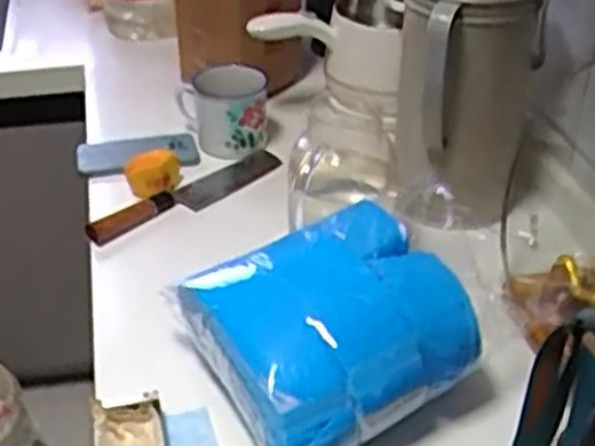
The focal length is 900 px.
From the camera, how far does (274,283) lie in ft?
2.781

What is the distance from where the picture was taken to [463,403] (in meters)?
0.886

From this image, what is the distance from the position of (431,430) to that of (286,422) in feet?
0.523

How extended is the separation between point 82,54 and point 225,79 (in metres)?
0.455

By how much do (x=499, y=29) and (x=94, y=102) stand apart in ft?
2.618

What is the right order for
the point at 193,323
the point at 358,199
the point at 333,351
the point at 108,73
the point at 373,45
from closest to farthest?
the point at 333,351 → the point at 193,323 → the point at 358,199 → the point at 373,45 → the point at 108,73

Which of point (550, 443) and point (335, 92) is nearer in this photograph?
point (550, 443)

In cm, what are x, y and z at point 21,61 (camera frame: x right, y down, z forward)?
(-47.4, -27.7, 151.4)

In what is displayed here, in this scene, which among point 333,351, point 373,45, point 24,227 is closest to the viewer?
point 333,351

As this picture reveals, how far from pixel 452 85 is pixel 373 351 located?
0.436m

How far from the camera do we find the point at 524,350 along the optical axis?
89.8 cm

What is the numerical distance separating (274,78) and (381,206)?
0.471 m

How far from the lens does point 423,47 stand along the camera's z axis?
1.016 metres

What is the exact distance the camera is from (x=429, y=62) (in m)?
1.016

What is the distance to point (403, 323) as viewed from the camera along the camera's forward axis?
31.32 inches

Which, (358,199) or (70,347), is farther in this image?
(70,347)

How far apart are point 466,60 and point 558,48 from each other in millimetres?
201

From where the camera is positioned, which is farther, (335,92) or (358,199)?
(335,92)

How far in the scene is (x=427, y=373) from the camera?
0.806 meters

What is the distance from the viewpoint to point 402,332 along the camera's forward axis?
31.12 inches

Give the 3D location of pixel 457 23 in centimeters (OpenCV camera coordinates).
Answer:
(17.7, -22.2, 99.8)

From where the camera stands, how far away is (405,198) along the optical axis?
1.024 meters

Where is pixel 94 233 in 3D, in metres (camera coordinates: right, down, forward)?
(-0.246, 0.013, 1.078)
